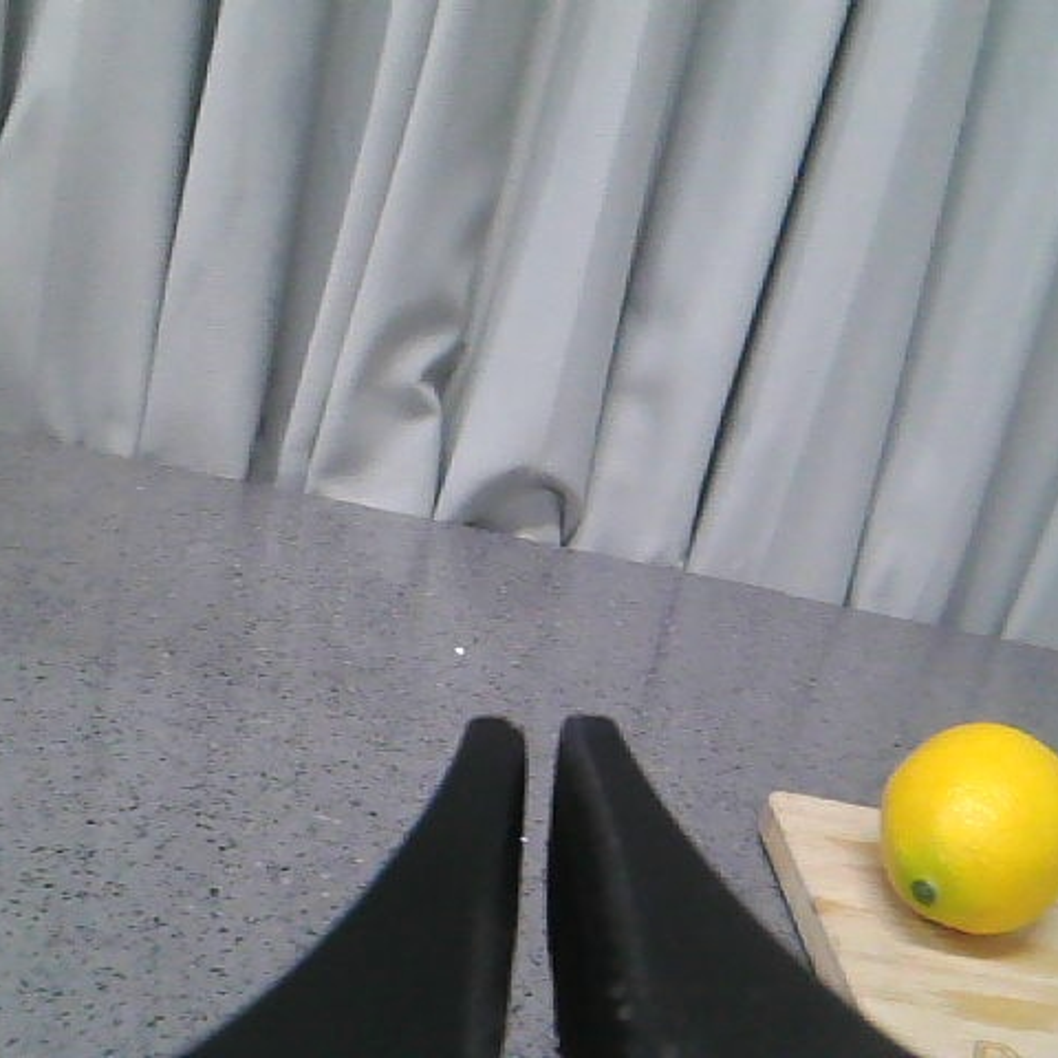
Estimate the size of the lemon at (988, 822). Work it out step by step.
Physical span ≈ 7.8 cm
Opposite edges: (908, 903), (1057, 754)
Apparent span = √((1057 − 908)² + (903 − 754)²) = 211 px
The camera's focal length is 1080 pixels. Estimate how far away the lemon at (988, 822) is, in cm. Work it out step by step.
Distance from the camera = focal length × physical span / apparent span = 1080 × 7.8 / 211 = 39.9 cm
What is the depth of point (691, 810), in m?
0.465
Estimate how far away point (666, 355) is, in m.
0.736
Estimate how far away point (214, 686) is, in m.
0.471
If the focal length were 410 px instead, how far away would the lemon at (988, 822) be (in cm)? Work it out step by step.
Distance from the camera = focal length × physical span / apparent span = 410 × 7.8 / 211 = 15.2 cm
